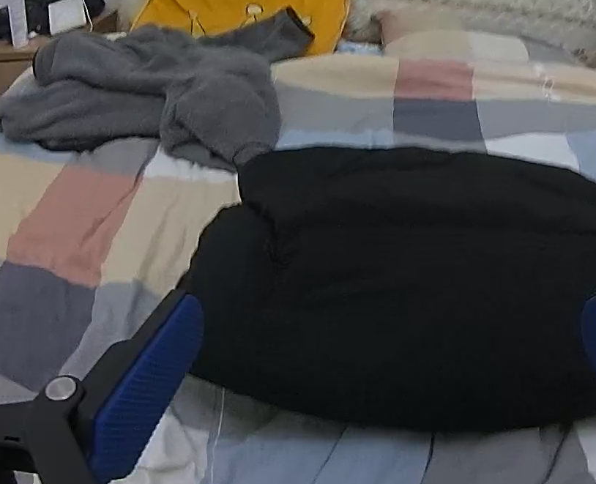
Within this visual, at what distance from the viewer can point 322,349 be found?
0.318 metres

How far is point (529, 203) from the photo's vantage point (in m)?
0.366

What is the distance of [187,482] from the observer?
0.339 m

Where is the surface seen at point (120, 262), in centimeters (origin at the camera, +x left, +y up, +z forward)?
(21.6, -3.1, 51.8)

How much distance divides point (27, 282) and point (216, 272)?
306 mm

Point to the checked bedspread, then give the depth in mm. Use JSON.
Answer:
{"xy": [30, 237], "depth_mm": 543}

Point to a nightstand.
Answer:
[1, 62]

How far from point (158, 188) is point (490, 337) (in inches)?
19.79

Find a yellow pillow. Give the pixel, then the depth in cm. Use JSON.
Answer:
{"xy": [241, 4], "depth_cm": 109.4}

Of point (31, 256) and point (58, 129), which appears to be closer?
point (31, 256)

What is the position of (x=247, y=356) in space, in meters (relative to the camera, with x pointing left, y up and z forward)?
(0.039, -0.085, 0.324)

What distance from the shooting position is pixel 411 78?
89.5cm

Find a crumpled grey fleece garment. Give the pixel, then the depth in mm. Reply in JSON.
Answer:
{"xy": [148, 97], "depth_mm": 752}

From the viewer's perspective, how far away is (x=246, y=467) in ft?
1.155

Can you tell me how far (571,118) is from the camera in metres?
0.808

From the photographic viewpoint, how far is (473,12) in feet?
3.784

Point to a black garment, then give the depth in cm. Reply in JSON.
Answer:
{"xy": [434, 282], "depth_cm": 32.3}

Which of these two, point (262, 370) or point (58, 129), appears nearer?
point (262, 370)

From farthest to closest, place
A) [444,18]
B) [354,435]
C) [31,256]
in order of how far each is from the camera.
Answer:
[444,18] → [31,256] → [354,435]

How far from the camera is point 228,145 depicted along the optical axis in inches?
27.08

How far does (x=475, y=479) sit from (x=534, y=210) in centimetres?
24.8

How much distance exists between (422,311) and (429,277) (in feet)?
0.089
